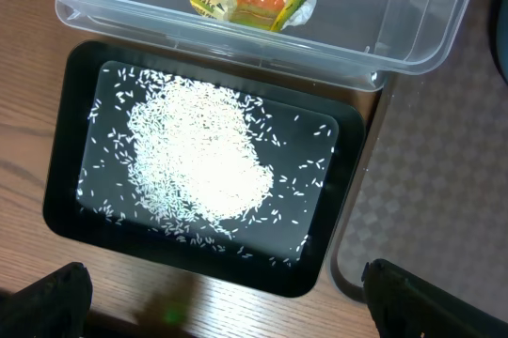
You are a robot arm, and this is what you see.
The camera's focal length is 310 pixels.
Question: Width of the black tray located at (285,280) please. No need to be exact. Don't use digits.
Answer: One hundred ninety-eight millimetres.

